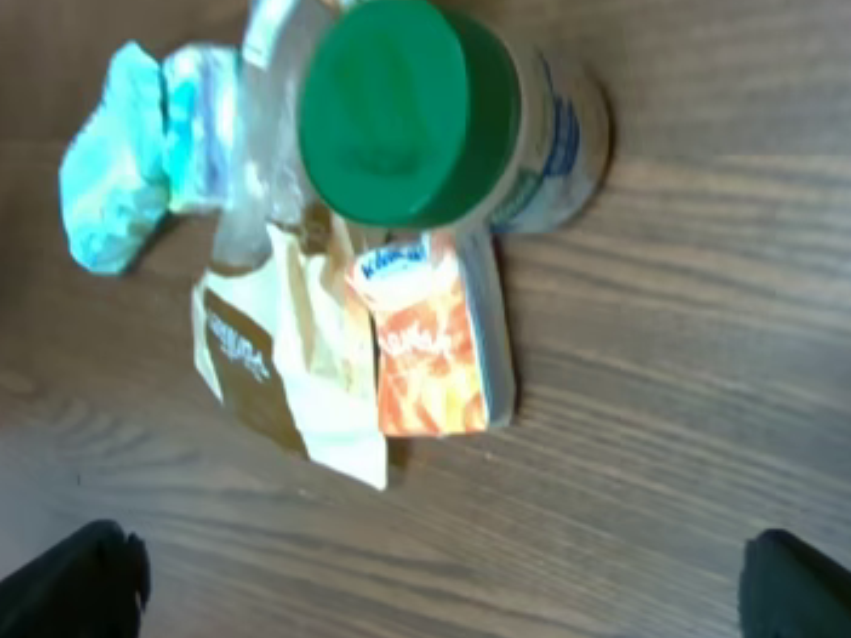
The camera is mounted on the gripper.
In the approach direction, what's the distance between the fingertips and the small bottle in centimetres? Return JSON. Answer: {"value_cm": 13.1}
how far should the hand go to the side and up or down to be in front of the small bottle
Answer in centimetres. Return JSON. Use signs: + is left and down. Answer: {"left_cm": 0.2, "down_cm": -2.2}
